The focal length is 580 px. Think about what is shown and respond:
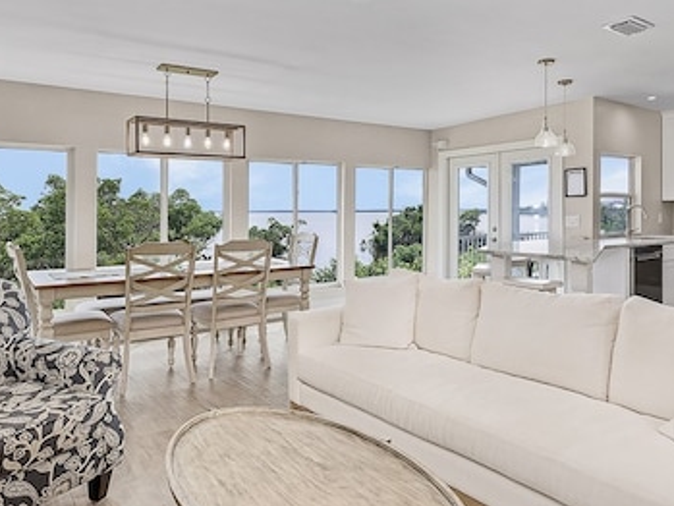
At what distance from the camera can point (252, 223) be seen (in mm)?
6871

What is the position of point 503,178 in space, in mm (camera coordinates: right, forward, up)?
(2107, 7096, 945)

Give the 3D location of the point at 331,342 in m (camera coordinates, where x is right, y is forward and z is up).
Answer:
(-0.02, 3.34, -0.51)

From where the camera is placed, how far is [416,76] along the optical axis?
4976mm

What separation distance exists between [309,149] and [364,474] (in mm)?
5700

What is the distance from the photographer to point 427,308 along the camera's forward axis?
3.14 meters

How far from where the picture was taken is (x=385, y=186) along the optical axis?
794cm

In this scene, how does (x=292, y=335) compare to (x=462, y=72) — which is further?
(x=462, y=72)

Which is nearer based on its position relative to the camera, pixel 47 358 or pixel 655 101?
pixel 47 358

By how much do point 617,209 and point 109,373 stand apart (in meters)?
5.59

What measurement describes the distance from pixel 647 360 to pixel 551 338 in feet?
1.38

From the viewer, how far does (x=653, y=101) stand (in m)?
5.91

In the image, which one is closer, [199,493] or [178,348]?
[199,493]

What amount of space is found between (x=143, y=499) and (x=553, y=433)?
5.80ft

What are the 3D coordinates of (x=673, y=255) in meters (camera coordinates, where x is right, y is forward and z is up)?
(3.49, 5.74, -0.03)

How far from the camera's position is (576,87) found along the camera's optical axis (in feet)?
17.5

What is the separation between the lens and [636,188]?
20.7 feet

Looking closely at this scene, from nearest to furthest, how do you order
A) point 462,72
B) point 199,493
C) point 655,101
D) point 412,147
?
point 199,493
point 462,72
point 655,101
point 412,147

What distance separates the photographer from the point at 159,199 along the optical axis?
6269 millimetres

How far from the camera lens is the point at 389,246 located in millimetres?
8019

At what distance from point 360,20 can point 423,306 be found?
184cm

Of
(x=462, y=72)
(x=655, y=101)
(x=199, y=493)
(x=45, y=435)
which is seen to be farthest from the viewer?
(x=655, y=101)

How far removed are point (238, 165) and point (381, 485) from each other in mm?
5320
